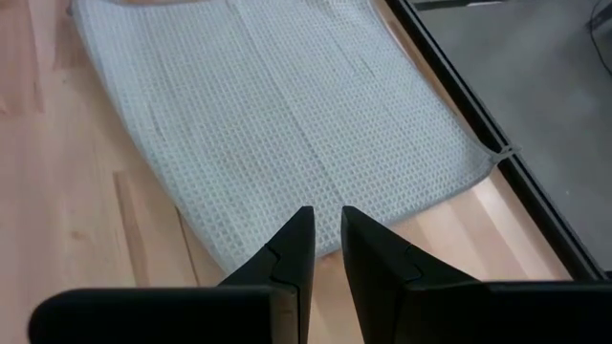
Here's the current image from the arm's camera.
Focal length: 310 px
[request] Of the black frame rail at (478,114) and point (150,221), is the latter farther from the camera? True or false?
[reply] false
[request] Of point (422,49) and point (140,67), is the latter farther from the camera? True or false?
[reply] false
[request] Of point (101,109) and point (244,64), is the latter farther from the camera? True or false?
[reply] true
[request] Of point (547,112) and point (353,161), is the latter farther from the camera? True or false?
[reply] false
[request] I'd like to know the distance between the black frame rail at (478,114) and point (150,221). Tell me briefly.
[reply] Roughly 38.8 cm.
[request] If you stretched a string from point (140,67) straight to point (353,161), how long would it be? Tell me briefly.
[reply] approx 24.9 cm
